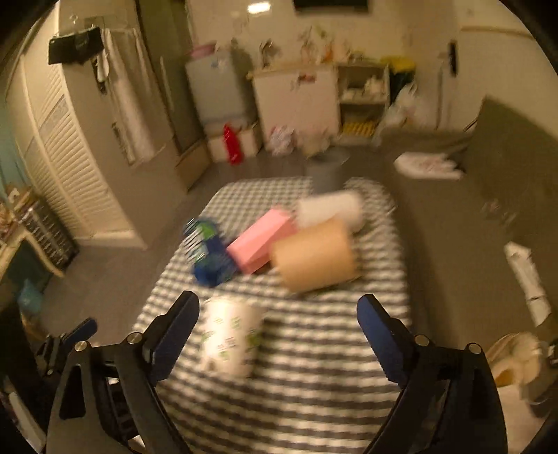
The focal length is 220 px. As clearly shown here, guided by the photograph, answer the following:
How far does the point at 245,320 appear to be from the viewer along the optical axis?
0.691 feet

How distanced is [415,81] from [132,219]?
2530 millimetres

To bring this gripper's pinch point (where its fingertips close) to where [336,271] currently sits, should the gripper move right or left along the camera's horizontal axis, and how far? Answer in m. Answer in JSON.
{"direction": "right", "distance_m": 0.064}

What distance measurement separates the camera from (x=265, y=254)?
0.304m

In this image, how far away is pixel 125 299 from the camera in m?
0.937

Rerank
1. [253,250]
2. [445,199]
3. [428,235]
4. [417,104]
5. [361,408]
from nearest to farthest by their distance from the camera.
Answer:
1. [361,408]
2. [253,250]
3. [428,235]
4. [445,199]
5. [417,104]

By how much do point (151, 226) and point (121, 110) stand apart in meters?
0.786

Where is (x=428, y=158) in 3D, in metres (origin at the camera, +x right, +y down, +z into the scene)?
(0.756, -0.385, 0.850)

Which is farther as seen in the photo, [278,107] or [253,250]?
[278,107]

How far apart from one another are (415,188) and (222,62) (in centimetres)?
169.9

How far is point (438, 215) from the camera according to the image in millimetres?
604

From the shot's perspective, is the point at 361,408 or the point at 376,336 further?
the point at 361,408

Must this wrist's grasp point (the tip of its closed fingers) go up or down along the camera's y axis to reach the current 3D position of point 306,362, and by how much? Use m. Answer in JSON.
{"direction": "down", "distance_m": 0.108}

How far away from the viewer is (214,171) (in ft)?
6.072

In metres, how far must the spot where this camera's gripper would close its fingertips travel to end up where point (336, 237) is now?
0.127

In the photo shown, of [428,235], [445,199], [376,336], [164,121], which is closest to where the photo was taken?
[376,336]

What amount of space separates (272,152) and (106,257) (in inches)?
66.37

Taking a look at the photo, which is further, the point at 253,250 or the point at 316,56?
the point at 316,56

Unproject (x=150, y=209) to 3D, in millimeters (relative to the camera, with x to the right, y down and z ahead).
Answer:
(-845, -167, 1229)

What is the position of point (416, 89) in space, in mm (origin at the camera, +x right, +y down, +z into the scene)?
(1239, -1314, 1313)

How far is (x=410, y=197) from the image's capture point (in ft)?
2.275

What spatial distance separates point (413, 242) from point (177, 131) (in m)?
1.789

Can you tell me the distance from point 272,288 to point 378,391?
7.78 inches

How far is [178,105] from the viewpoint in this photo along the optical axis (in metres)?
1.436

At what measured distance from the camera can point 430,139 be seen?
828 millimetres

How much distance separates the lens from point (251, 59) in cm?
163.0

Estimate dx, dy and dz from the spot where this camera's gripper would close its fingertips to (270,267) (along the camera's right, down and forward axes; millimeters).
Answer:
(-14, 13, 195)
